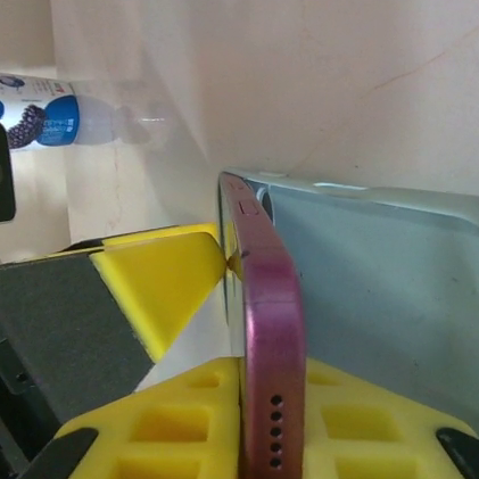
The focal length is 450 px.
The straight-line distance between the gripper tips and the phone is 4 cm.
